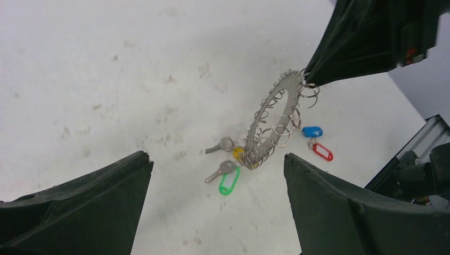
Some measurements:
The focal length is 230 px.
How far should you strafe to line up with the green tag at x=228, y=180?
right by 0.5 inches
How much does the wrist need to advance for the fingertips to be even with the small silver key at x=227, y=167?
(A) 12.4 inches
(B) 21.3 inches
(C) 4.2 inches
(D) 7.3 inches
C
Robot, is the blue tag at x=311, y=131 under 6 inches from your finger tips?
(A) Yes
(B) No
B
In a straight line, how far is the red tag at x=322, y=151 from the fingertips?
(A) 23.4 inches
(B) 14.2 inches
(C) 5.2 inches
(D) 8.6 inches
B
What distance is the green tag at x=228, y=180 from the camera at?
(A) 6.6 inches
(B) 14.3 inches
B
